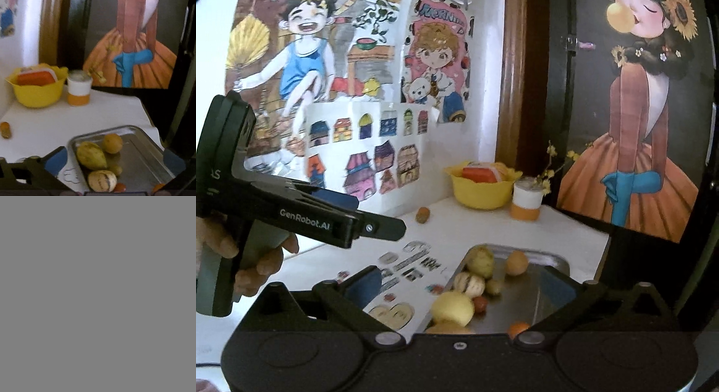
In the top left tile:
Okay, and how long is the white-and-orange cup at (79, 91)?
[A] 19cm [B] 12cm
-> B
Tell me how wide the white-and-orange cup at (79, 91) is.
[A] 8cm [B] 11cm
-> A
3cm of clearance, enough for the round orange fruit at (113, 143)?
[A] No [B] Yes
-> A
